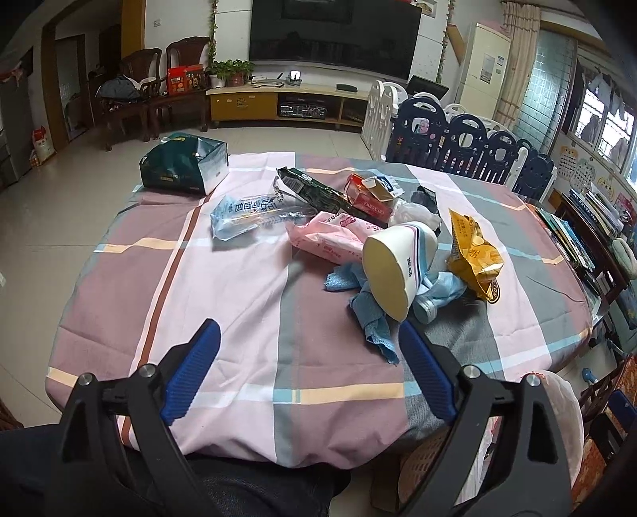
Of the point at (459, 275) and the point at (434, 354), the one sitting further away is the point at (459, 275).
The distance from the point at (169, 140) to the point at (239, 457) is 47.2 cm.
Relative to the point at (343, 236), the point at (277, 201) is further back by 7.6 cm.
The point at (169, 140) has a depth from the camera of 35.5 cm.
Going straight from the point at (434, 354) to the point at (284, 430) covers 15.0 cm.
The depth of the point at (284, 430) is 16.3 cm.
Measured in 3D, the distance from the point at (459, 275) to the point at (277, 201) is 26.0 cm.
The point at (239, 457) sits 14.5 cm from the camera.
